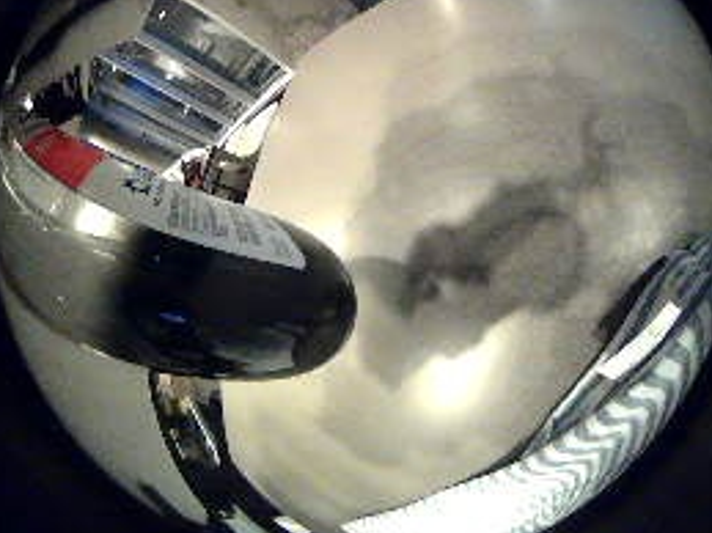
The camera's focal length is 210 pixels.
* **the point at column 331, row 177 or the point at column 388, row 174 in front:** The point at column 388, row 174
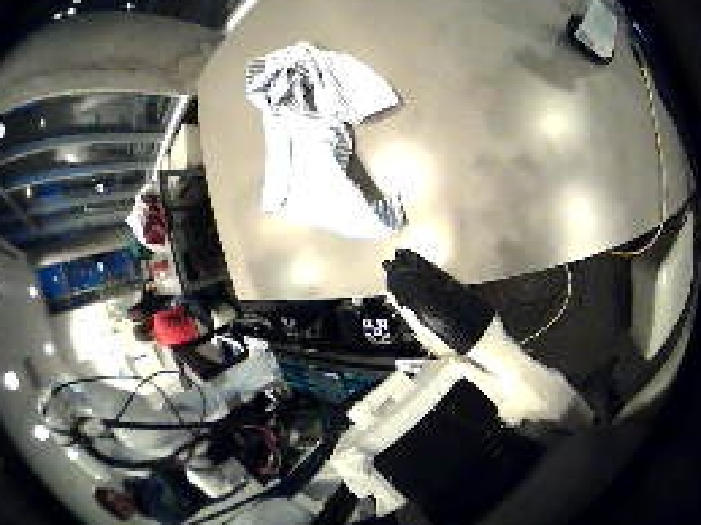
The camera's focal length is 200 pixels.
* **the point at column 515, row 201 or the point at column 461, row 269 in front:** The point at column 515, row 201
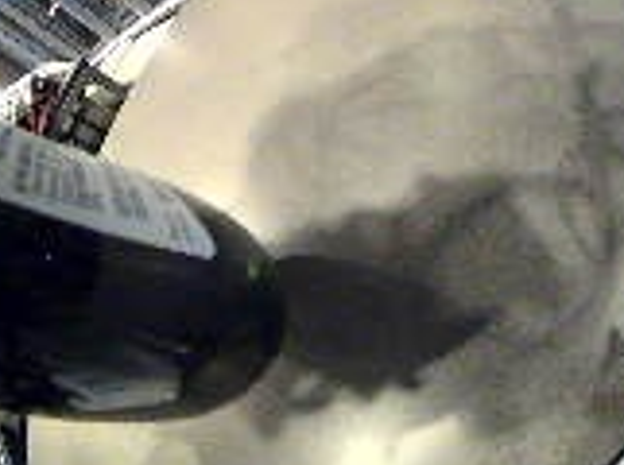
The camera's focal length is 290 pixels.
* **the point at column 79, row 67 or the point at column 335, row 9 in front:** The point at column 335, row 9
